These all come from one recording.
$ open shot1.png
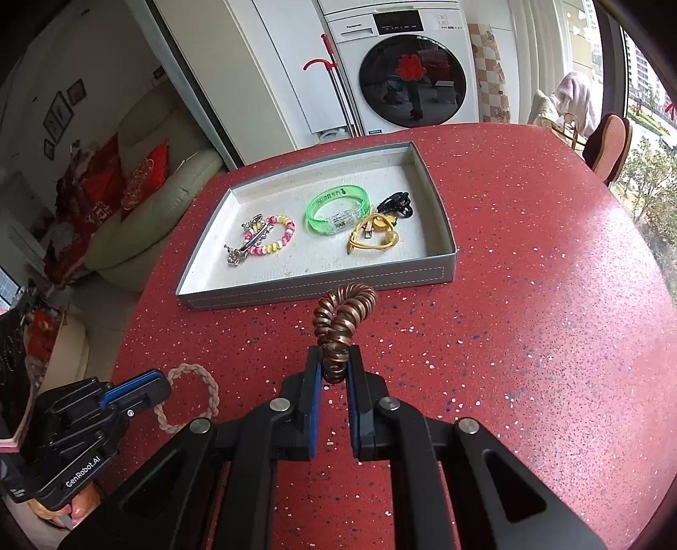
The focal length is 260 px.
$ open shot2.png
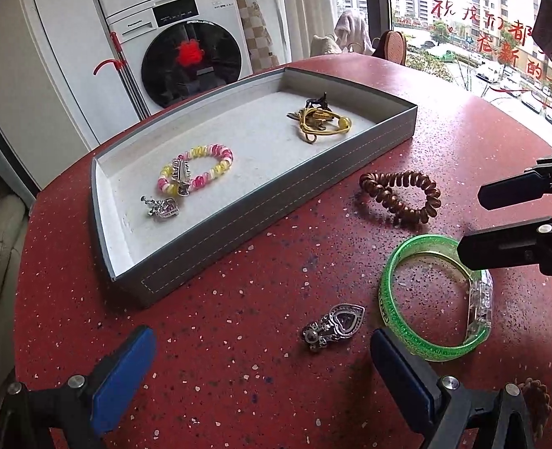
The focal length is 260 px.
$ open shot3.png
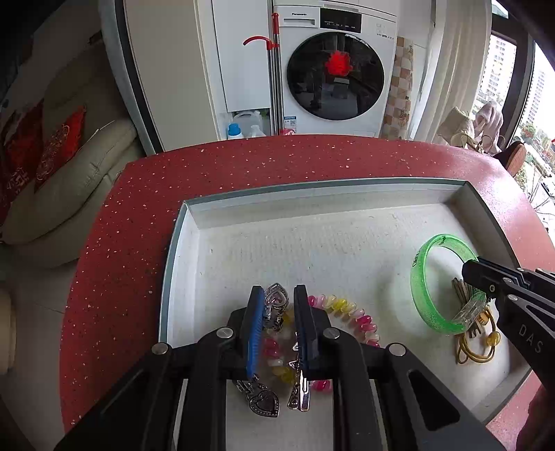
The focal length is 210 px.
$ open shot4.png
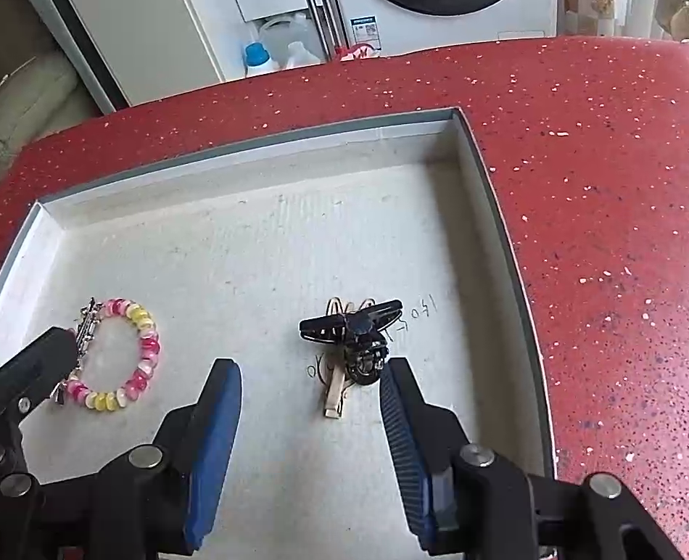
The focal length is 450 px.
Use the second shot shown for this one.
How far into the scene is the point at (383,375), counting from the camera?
88 mm
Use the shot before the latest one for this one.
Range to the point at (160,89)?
551 mm
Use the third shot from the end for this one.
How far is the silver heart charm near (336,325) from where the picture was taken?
117 mm
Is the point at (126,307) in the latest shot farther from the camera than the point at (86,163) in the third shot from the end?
Nope
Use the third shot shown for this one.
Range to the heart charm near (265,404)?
95 mm
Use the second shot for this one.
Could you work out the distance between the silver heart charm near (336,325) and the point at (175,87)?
1249 mm
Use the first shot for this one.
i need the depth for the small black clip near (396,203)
258 mm
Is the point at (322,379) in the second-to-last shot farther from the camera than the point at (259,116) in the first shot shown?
Nope
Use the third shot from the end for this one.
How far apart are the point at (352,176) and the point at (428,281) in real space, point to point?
101 mm
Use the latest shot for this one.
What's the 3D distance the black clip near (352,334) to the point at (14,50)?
1364 mm
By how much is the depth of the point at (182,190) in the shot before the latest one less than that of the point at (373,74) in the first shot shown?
629 mm
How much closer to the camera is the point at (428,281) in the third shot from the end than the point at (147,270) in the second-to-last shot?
31 mm
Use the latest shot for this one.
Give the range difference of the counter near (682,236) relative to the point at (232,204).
-71 mm
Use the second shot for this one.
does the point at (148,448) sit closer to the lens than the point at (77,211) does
Yep
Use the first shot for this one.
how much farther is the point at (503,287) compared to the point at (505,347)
26 mm
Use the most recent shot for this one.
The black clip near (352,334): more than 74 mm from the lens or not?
Yep
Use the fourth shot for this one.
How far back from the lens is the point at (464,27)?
1023 mm
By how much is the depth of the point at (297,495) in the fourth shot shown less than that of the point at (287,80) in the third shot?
647 mm
